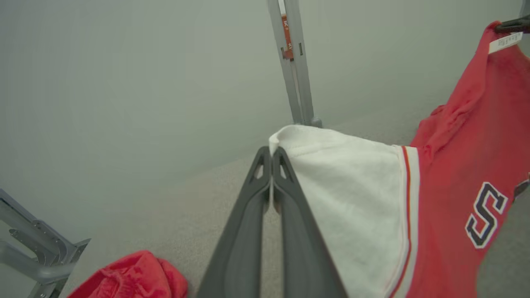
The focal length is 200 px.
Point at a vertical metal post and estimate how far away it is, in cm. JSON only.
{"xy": [294, 62], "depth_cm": 63.3}
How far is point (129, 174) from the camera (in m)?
0.692
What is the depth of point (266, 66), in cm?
62.0
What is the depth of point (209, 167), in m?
0.746
